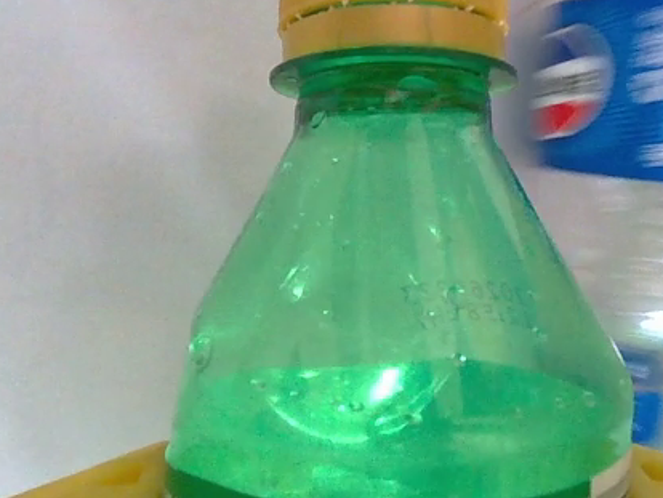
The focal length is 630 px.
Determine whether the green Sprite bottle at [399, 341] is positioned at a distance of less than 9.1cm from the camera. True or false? True
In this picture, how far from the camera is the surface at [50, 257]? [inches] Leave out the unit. 6.0
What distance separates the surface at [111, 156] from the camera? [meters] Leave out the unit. 0.153
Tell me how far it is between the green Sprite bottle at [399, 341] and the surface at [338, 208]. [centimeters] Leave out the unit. 1.9
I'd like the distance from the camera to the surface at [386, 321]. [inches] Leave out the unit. 2.6
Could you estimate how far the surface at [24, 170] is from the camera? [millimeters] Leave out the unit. 149
